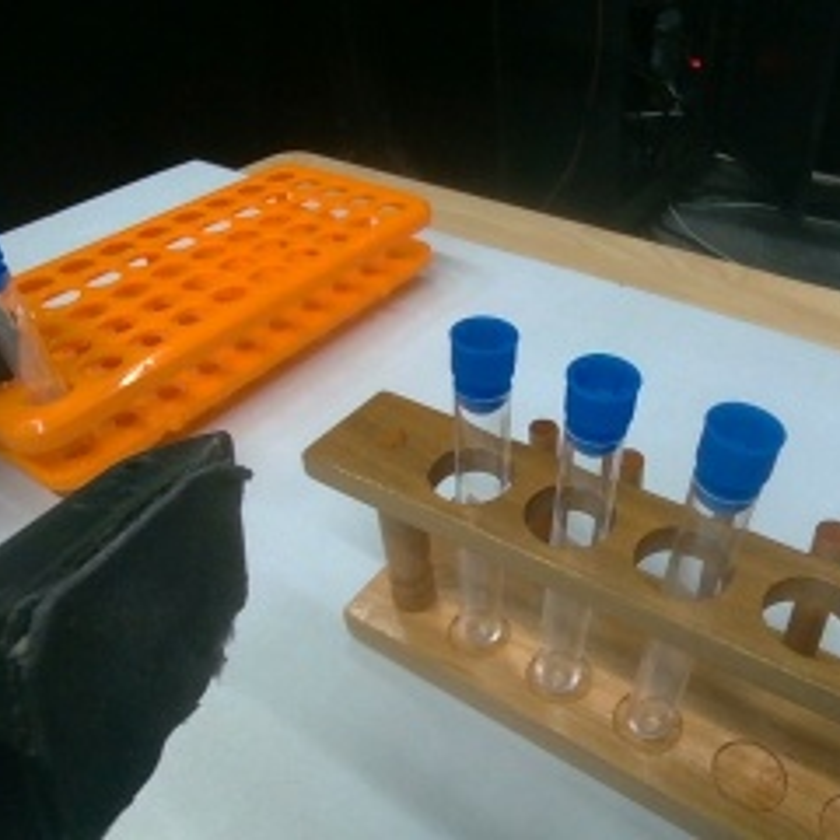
Q: Measured from the camera's view, what's the offset of the wooden test-tube rack @ (820, 750) from the blue-capped tube @ (743, 435) in left/right, up/down and forward/back? [millimeters] Use signs: + is right and down and forward.
A: (38, 90, 59)
Q: Express, in the camera's frame, the shift needed to bring the blue screw cap @ (488, 337) to the location of the blue-capped tube @ (743, 435): left/right, up/down, forward/back. [millimeters] Positive means right and down and forward.
A: (53, 23, -30)
Q: Is the 26 mm finger gap too small to fit the blue screw cap @ (488, 337)? (Y/N)
A: N.
